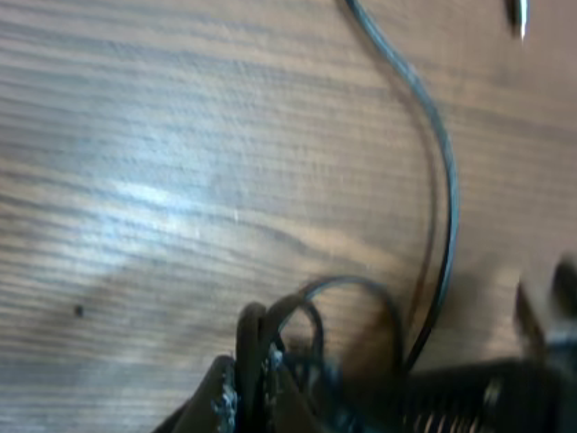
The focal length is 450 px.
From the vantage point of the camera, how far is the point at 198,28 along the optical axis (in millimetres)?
193

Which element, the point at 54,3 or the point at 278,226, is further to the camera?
the point at 278,226

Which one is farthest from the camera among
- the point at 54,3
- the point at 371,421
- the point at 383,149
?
the point at 383,149

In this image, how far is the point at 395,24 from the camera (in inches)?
9.72

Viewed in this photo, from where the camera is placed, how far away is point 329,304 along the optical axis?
226 mm

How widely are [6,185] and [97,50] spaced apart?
0.063m

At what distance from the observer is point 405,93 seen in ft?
0.820

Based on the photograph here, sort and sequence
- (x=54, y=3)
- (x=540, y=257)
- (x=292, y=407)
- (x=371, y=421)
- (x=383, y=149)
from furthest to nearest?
(x=540, y=257) → (x=383, y=149) → (x=371, y=421) → (x=54, y=3) → (x=292, y=407)

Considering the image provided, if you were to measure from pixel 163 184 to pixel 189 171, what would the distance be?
0.042 ft

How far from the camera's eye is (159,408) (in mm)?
184

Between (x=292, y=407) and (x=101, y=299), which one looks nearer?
(x=292, y=407)

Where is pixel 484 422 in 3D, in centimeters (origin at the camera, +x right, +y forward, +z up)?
(7.7, 18.2, -8.2)

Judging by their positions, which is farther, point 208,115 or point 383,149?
point 383,149

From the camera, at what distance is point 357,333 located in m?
0.234

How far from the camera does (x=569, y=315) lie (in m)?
0.203

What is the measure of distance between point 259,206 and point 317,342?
0.074m

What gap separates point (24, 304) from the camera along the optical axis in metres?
0.159

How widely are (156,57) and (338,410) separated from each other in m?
0.176

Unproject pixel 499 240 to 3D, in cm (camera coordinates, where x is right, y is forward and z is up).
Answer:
(13.0, 28.7, -1.5)

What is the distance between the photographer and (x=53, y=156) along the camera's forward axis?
164mm

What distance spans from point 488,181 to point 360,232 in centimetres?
10.2

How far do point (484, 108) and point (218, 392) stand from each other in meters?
0.262

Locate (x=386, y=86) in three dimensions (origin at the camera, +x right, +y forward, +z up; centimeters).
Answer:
(5.2, 24.4, 6.9)
